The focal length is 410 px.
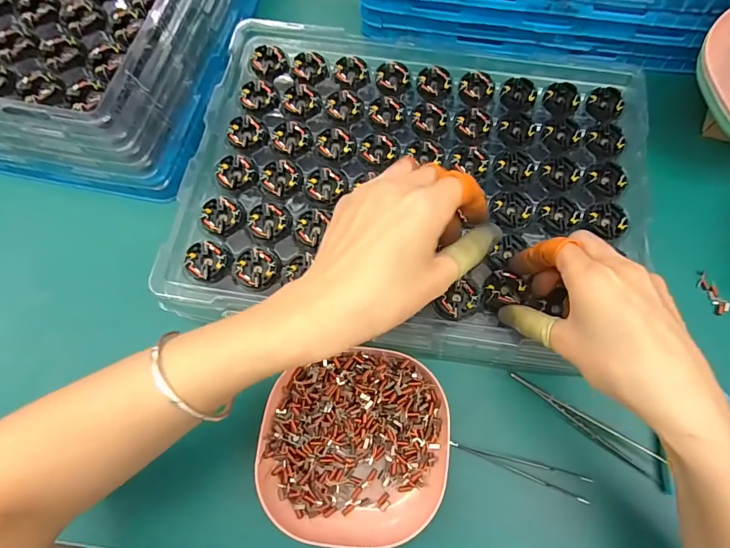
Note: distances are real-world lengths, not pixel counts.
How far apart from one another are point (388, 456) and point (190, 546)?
223mm

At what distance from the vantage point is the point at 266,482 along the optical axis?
11.45 inches

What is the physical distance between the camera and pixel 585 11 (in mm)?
389

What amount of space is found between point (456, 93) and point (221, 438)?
15.51 inches

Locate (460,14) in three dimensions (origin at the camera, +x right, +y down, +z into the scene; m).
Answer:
(0.098, -0.257, 0.418)

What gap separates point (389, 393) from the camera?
0.30 meters

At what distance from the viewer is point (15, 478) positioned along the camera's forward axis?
22.0 cm

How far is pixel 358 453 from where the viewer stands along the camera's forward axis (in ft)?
0.99

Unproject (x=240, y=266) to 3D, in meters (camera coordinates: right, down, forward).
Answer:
(-0.092, -0.004, 0.325)

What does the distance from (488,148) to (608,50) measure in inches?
8.37

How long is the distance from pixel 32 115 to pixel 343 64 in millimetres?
246

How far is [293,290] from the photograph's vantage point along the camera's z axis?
233 mm

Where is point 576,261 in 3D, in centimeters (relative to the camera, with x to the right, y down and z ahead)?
(12.6, -0.7, 23.2)

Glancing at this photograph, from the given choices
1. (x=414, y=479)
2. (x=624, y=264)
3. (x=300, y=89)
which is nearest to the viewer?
(x=624, y=264)

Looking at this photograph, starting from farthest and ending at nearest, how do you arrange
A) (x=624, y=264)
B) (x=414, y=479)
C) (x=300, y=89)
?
(x=300, y=89) → (x=414, y=479) → (x=624, y=264)

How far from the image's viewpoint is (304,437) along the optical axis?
0.995 ft

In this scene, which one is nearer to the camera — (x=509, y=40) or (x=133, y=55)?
(x=133, y=55)

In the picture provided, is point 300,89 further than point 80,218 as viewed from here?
No

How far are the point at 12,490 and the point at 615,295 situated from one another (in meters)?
0.33

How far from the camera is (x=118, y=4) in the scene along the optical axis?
1.275 ft

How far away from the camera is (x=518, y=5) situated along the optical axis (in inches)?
15.68

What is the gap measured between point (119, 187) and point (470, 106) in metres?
0.33

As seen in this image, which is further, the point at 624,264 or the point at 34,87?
the point at 34,87
